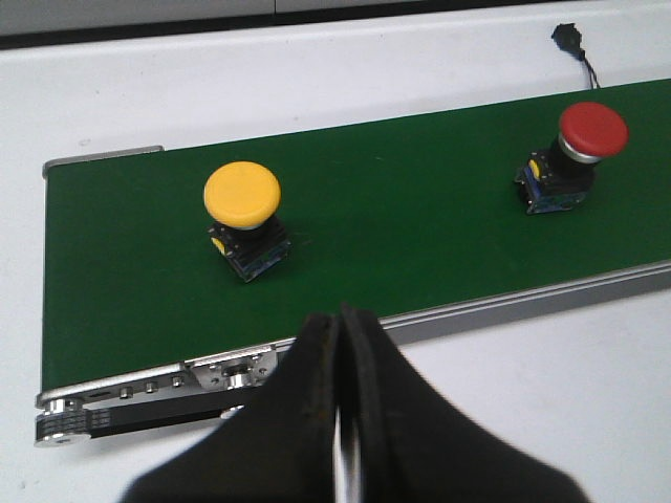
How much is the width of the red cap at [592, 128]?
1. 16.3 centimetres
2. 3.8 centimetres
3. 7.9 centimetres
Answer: 2
